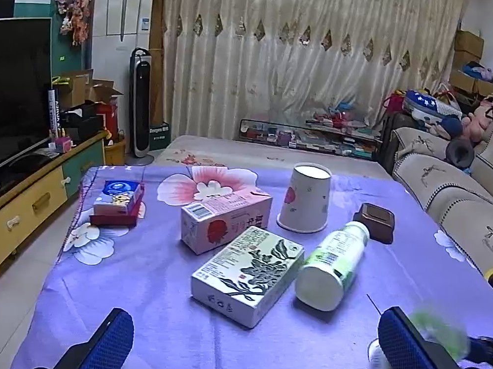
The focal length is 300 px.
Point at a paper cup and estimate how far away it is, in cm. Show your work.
Pixel: (305, 208)
Edge pixels: (286, 191), (327, 204)
Size in pixels = sqrt((327 - 286)**2 + (204 - 191)**2) = 43 px
True size ~ 6.1 cm
Depth = focal length * true size / size in pixels = 300 * 6.1 / 43 = 42.6 cm
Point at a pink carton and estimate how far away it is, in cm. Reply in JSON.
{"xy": [212, 222], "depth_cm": 34.9}
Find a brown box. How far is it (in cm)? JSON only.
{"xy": [467, 42], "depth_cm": 193.6}
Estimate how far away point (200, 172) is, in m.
0.505
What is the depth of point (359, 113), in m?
2.701
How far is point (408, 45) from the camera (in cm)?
222.1
